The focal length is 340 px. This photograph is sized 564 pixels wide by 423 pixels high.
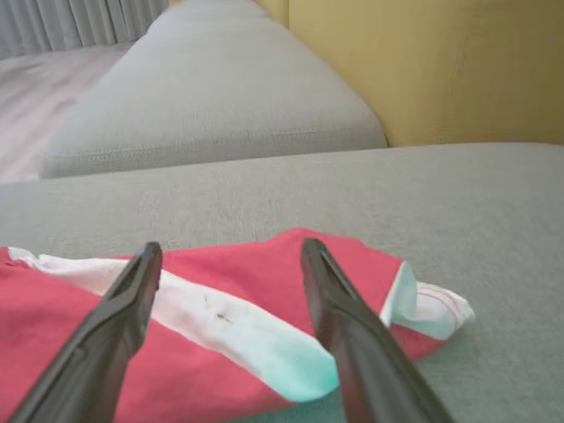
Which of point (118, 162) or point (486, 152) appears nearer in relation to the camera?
point (486, 152)

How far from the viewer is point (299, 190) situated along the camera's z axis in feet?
0.992

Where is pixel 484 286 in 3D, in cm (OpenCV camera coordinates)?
(11.6, 4.4, 21.7)

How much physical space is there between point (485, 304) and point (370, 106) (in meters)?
0.502

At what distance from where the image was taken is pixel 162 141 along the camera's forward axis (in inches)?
19.50

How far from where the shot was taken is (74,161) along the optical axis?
0.476 m

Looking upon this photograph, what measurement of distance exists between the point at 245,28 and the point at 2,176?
98.5 centimetres

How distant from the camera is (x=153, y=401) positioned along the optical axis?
0.408 ft

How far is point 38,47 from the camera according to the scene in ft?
9.679

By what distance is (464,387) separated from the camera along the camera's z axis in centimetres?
16.6

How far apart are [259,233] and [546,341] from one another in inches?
6.59

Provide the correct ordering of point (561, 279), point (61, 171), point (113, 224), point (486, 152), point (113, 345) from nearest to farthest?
point (113, 345) < point (561, 279) < point (113, 224) < point (486, 152) < point (61, 171)

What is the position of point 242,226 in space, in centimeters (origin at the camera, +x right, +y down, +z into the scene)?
(-2.9, 1.2, 25.4)

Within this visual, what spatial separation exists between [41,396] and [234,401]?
0.088 metres

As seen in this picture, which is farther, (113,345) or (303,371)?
(303,371)

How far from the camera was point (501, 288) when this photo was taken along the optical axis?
216mm

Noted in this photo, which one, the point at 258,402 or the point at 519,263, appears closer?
the point at 258,402

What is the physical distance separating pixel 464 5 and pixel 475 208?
0.942 feet

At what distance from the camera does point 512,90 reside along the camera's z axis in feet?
1.535

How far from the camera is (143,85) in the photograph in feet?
2.042

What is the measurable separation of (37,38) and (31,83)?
4.121ft

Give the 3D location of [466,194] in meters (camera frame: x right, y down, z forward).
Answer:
(0.147, -0.014, 0.303)

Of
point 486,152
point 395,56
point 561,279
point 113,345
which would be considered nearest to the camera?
point 113,345
